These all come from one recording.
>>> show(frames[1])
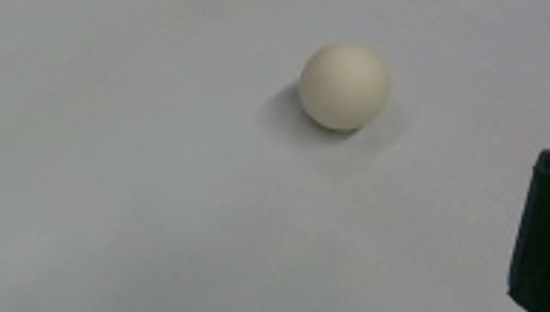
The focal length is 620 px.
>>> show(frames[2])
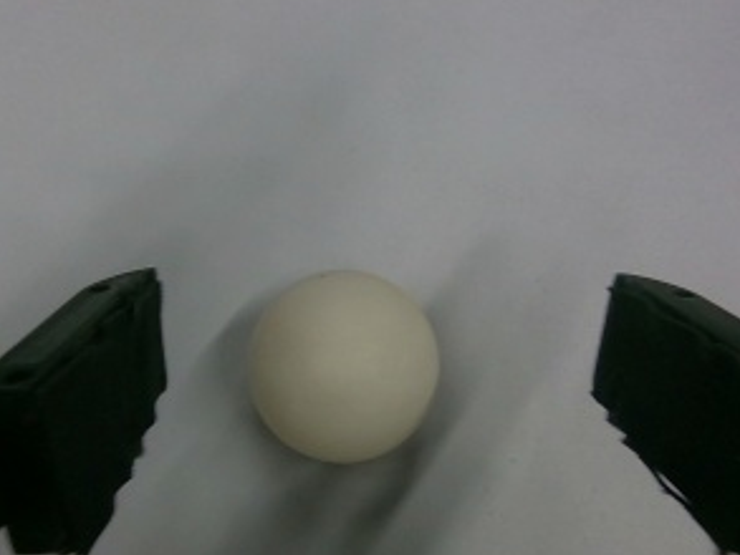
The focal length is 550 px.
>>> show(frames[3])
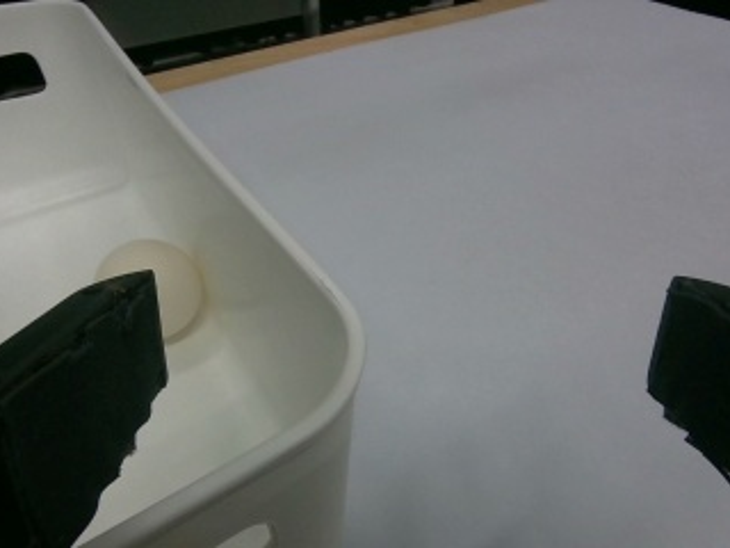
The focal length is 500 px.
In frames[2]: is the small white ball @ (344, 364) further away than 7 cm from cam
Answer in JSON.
{"answer": true}
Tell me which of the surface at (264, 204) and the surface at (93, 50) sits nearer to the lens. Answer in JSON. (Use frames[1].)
{"answer": "surface at (264, 204)"}
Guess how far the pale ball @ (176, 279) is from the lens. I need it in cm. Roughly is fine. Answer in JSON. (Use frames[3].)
{"answer_cm": 20}
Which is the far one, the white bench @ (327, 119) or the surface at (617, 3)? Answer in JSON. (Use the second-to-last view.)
{"answer": "surface at (617, 3)"}
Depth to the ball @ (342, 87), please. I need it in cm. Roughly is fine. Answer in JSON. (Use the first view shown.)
{"answer_cm": 28}
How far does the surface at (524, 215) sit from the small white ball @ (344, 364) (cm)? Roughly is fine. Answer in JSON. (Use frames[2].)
{"answer_cm": 8}
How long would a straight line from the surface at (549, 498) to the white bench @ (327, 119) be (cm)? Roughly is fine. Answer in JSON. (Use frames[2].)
{"answer_cm": 11}
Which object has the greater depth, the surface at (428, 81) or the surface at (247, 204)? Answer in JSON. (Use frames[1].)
{"answer": "surface at (428, 81)"}
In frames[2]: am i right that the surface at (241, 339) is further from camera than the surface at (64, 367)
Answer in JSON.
{"answer": true}
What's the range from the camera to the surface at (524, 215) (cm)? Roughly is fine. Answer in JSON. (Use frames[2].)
{"answer_cm": 15}
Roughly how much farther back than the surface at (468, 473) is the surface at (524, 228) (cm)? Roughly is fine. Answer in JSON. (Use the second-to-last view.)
{"answer_cm": 2}
